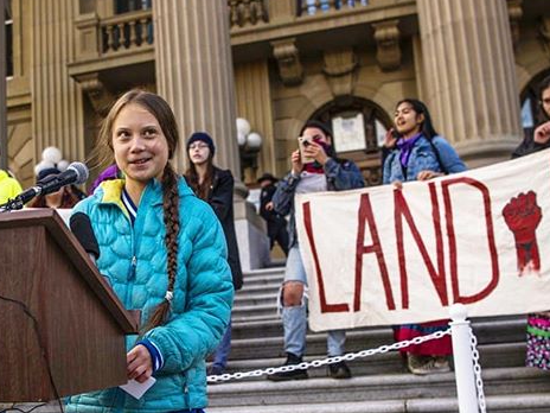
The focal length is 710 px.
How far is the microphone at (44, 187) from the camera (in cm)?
199.0
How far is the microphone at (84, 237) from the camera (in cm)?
206.8
